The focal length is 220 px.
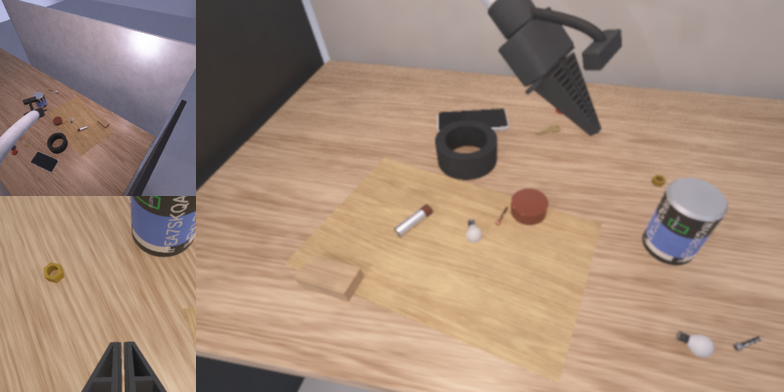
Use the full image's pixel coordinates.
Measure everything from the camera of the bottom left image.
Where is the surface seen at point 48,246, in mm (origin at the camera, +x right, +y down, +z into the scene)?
(-58, -55, 283)

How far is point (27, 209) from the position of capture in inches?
12.19

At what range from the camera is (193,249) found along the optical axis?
0.250 m

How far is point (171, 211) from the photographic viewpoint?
183mm

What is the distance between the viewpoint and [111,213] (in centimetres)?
28.6

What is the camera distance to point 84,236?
28.0cm

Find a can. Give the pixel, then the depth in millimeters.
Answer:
[170, 198], 172 millimeters

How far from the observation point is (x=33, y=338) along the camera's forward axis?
0.243m

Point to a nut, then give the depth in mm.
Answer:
(50,269), 266 mm

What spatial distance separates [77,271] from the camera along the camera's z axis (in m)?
0.264

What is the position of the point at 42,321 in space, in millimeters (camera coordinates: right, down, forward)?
(-60, 31, 248)

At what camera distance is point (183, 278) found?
23.9cm
